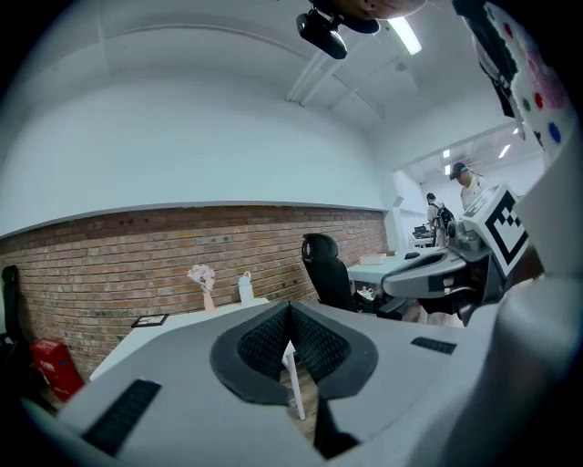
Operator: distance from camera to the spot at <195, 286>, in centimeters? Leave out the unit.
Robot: 74.9
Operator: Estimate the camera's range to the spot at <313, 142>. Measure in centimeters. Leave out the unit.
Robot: 126.9
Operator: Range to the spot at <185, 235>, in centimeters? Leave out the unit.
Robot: 76.7
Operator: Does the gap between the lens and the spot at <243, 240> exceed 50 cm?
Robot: Yes
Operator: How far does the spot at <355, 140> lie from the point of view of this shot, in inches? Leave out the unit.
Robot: 72.1
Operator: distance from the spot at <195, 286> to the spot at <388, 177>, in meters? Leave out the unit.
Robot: 3.004
